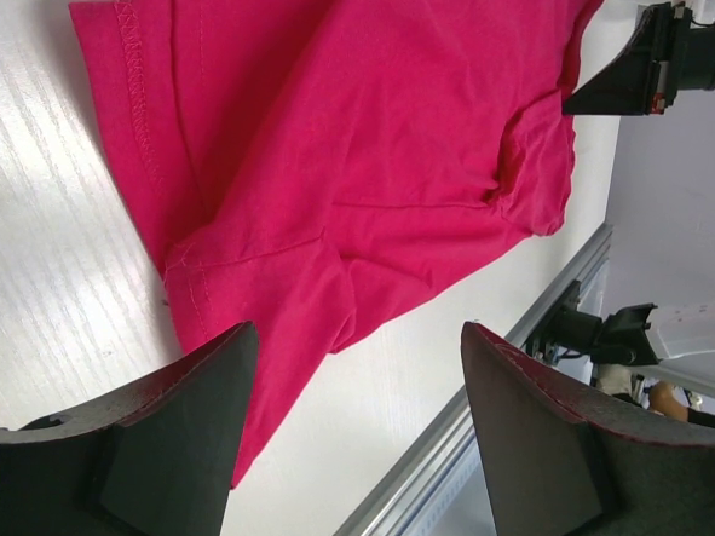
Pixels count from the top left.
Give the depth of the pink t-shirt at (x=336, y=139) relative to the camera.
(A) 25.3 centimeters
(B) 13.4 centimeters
A

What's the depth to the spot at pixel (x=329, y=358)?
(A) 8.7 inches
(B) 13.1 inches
B

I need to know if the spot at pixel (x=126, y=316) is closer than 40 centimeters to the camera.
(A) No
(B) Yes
B

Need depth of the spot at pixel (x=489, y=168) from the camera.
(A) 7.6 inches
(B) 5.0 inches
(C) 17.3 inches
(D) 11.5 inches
C

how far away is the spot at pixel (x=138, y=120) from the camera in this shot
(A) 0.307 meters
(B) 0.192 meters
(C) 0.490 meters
B

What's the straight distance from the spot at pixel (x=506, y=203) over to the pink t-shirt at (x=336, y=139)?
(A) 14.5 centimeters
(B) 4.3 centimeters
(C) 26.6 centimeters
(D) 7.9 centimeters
C

